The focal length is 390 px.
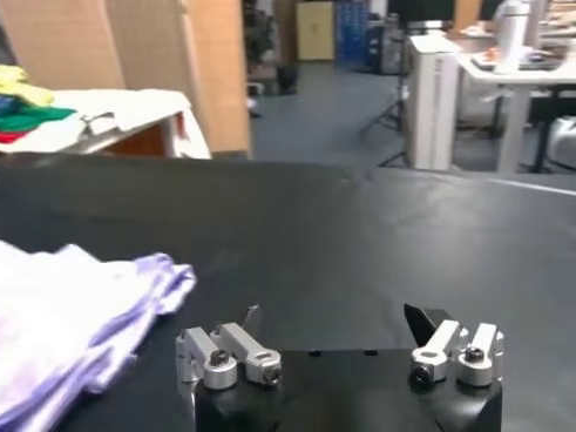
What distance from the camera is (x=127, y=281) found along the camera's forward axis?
1.064 ft

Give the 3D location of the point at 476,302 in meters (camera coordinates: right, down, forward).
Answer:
(0.159, 0.072, 0.312)

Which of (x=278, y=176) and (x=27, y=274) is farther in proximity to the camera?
(x=278, y=176)

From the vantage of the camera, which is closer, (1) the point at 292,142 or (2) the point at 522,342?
(2) the point at 522,342

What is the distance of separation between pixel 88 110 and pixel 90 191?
59.4cm

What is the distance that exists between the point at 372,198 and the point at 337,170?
10.5 cm

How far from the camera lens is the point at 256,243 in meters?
0.420

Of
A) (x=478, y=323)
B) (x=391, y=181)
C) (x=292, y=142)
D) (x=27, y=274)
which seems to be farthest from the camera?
(x=292, y=142)

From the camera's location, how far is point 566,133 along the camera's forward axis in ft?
7.247

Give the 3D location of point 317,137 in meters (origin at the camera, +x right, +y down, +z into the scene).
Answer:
(0.256, -0.667, 3.314)

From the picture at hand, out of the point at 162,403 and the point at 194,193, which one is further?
the point at 194,193

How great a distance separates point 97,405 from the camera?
263 millimetres

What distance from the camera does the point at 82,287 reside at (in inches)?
12.87

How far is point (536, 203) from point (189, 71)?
6.792ft

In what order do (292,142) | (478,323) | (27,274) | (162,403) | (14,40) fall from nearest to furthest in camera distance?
(162,403) < (478,323) < (27,274) < (14,40) < (292,142)

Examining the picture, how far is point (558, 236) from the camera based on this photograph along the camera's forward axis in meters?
0.380

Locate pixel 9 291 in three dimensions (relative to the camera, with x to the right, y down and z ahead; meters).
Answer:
(-0.220, 0.060, 0.319)

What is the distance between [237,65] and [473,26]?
7.224 feet

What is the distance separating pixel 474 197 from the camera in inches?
18.44

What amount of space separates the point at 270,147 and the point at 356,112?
1253mm

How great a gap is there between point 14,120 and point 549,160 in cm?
269.6

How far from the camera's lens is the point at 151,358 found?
29.4cm

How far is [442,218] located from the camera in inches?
16.95
